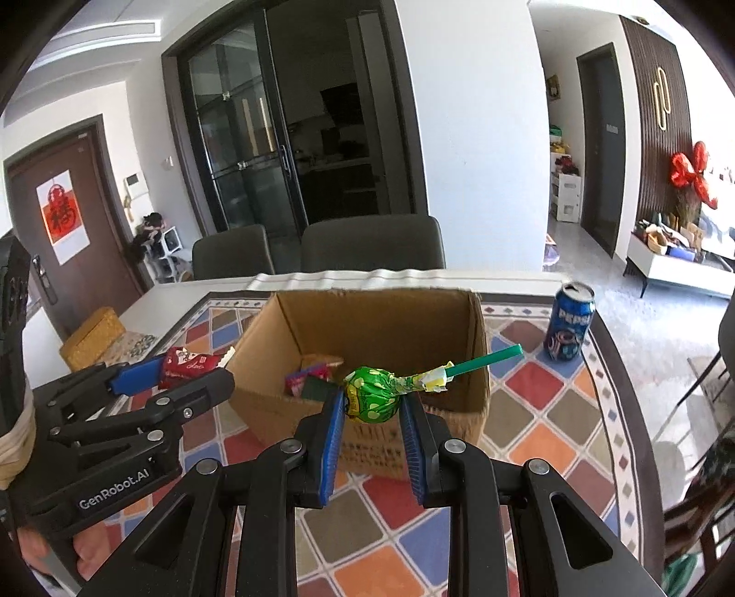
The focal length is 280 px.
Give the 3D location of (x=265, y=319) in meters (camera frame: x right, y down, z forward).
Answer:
(-0.120, 0.004, 0.307)

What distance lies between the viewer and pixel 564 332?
0.322 metres

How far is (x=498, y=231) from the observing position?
1.228m

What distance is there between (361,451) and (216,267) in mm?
914

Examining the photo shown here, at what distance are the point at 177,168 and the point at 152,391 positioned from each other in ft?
5.839

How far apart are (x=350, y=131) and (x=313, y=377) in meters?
2.908

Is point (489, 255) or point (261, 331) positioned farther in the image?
point (489, 255)

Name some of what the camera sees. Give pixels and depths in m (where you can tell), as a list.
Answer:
- red bar (188,362): 0.143 m
- blue Pepsi can (568,321): 0.309 m
- green lollipop (371,398): 0.109 m
- yellow box (92,337)
- chequered tablecloth (528,381): 0.340 m

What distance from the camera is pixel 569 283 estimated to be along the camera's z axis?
1.074 feet

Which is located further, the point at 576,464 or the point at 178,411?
the point at 576,464

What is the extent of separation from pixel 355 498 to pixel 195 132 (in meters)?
2.121

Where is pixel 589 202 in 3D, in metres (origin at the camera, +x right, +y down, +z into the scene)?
(2.471, -1.294, 2.308)

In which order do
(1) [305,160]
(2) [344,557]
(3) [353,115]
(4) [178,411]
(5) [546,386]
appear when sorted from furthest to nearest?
(1) [305,160]
(3) [353,115]
(5) [546,386]
(2) [344,557]
(4) [178,411]

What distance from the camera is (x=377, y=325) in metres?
0.322

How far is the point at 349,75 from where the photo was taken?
1860 millimetres

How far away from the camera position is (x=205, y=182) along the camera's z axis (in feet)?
5.073

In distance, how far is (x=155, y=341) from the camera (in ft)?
1.908

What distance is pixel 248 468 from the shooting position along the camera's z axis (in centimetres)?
6.7
